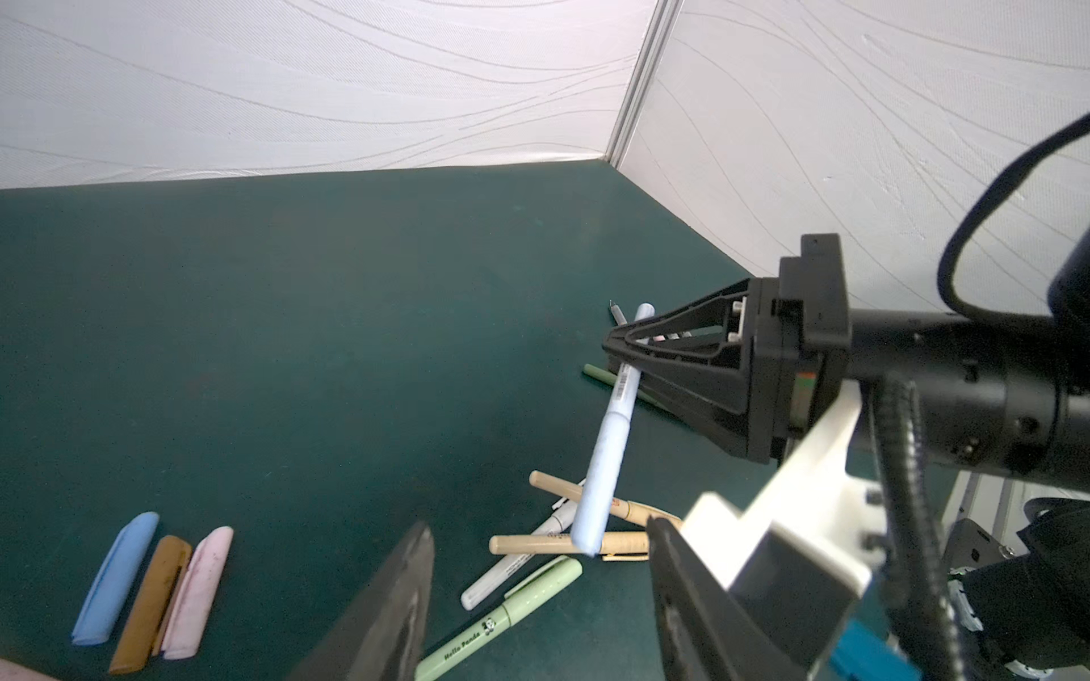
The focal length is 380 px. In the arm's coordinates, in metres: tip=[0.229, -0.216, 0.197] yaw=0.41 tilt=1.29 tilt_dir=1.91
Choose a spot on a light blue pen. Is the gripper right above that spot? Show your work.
Light blue pen: at (625, 389)
Spot straight below the gripper: (453, 669)
Offset right in the image ≈ 0.059 m
Offset up in the image ≈ 0.089 m
Image right, in the arm's axes = (cos(yaw), sin(yaw)) = (cos(0.41), sin(0.41)) = (0.917, 0.399)
Image up, in the arm's axes = (-sin(yaw), cos(yaw)) = (-0.399, 0.917)
Move = offset right × image right + offset up × image up = 0.059 × (0.917, 0.399) + 0.089 × (-0.399, 0.917) = (0.019, 0.105) m
Target = tip + move = (0.229, -0.216) + (0.019, 0.105) = (0.248, -0.111) m
Distance to move = √(0.019² + 0.105²) = 0.107 m
Lined up (within 0.02 m)? 0.107 ≥ 0.02, so no
